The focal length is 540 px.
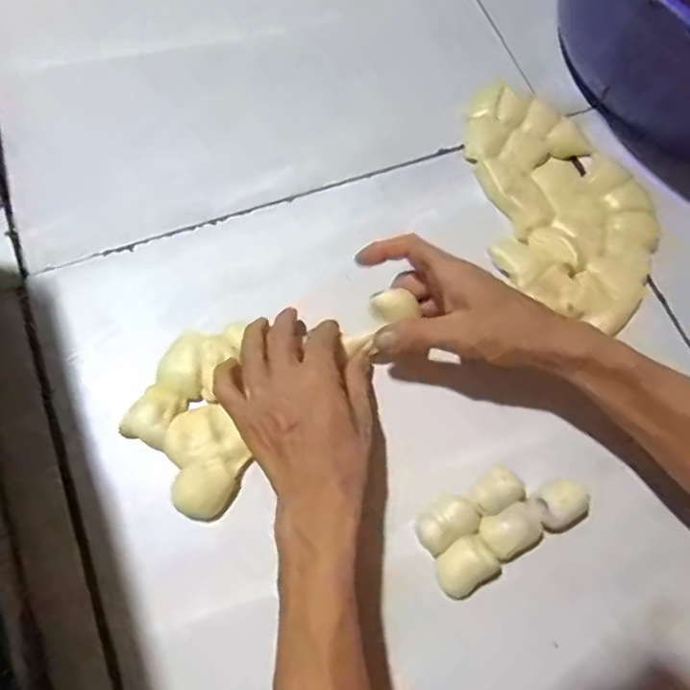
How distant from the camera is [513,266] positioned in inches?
18.23

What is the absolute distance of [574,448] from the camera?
42.0 centimetres

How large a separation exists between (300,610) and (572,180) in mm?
434

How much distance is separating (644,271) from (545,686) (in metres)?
0.337

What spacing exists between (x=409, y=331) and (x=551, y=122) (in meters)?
0.287

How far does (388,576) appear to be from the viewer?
1.276 ft

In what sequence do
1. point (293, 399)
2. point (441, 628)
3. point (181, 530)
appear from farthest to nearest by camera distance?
point (181, 530)
point (441, 628)
point (293, 399)

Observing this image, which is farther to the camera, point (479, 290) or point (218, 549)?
point (218, 549)

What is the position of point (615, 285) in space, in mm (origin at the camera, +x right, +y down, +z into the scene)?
(229, -50, 457)

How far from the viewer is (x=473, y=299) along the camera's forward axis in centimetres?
36.4

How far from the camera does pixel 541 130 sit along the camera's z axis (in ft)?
1.688

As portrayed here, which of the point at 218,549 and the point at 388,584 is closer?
the point at 388,584

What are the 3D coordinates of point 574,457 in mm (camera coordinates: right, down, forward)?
(177, 87, 419)

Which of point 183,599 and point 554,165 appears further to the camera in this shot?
point 554,165

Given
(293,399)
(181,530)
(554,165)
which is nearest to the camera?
(293,399)

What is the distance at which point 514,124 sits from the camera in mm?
516

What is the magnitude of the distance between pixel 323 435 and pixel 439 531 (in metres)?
0.113

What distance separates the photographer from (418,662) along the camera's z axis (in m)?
0.372

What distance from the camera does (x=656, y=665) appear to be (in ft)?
1.253

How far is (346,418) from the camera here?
351mm

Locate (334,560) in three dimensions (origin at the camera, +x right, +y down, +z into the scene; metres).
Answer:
(-0.006, 0.123, 0.309)

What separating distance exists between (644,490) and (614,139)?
326mm

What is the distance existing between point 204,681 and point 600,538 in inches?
11.94
